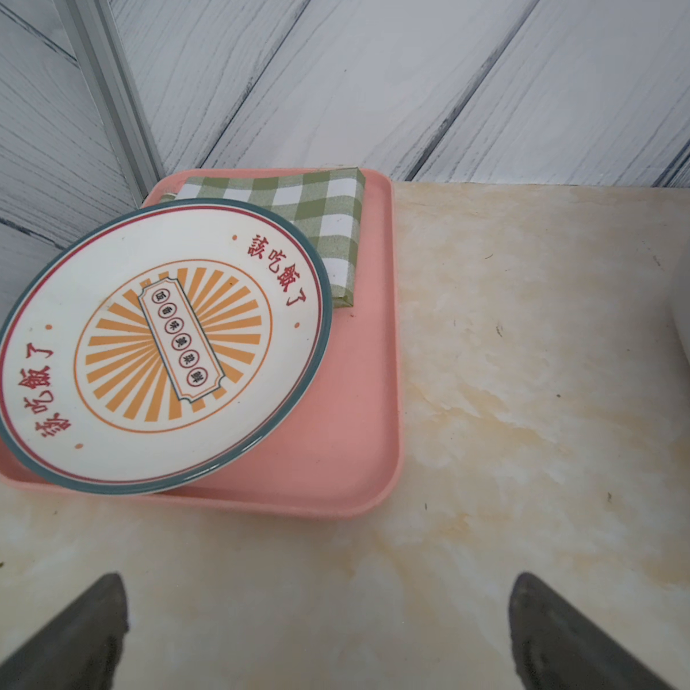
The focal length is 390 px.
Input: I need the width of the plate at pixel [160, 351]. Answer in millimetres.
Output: Approximately 196 millimetres.
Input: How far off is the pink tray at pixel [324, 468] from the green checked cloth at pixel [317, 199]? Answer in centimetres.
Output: 21.4 centimetres
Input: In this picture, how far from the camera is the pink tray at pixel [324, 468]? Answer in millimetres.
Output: The depth is 197 millimetres.
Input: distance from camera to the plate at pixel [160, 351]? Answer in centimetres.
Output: 23.7 centimetres.
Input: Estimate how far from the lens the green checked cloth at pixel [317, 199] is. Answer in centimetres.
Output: Maybe 31.8 centimetres.
